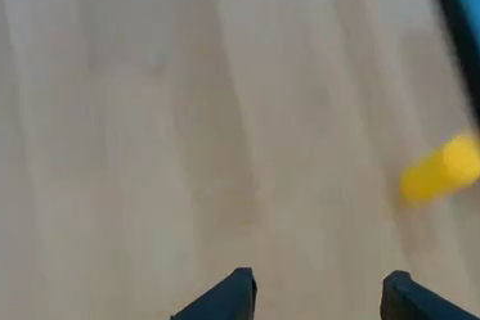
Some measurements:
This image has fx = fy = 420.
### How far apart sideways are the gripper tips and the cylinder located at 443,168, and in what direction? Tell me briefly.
3.8 inches right, more or less.

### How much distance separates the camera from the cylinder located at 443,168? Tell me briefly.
Roughly 10.6 inches from the viewpoint.

